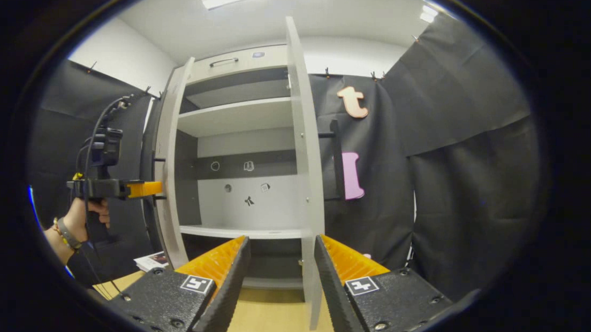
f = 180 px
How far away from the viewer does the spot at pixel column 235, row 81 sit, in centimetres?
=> roughly 55.3 cm
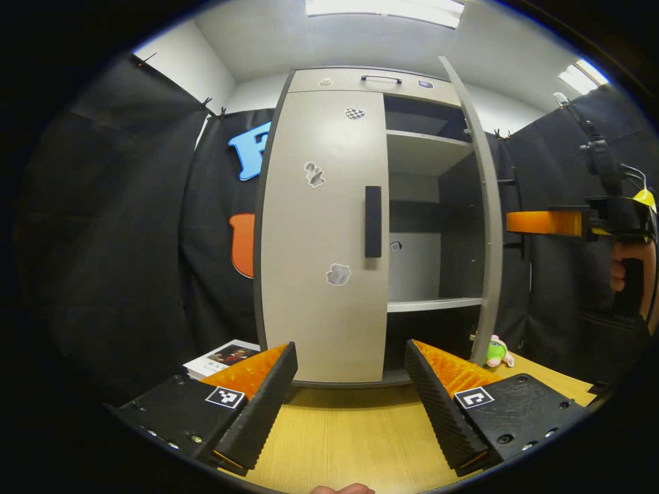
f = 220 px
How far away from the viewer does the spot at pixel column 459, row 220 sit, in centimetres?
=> roughly 53.1 cm
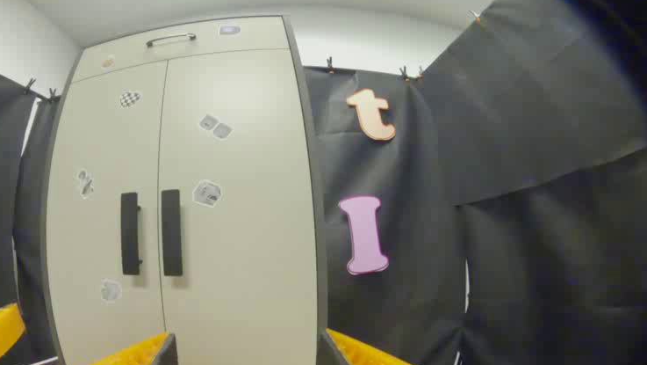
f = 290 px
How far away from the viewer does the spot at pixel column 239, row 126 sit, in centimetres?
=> roughly 45.8 cm
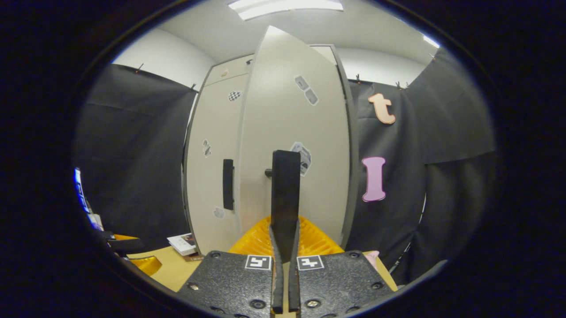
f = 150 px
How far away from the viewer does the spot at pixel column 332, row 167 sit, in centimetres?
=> roughly 25.3 cm
